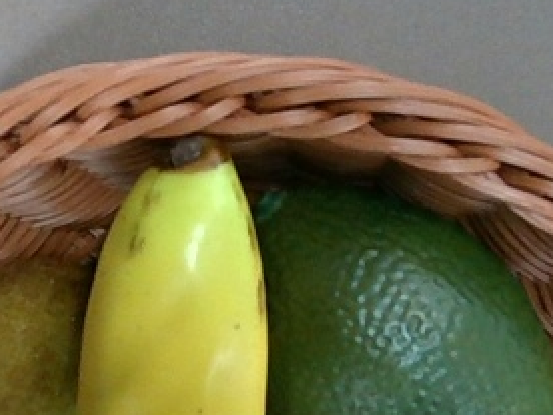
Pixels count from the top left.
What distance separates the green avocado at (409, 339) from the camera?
15.4 cm.

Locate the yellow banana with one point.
(173, 399)

